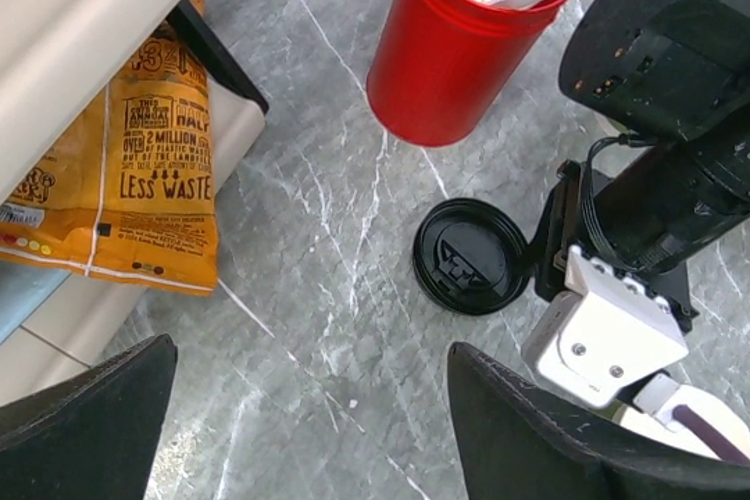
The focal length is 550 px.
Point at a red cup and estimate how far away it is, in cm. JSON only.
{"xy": [457, 49], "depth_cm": 35.7}
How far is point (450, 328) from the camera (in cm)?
42.5
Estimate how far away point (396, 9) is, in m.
0.377
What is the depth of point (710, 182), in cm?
24.3
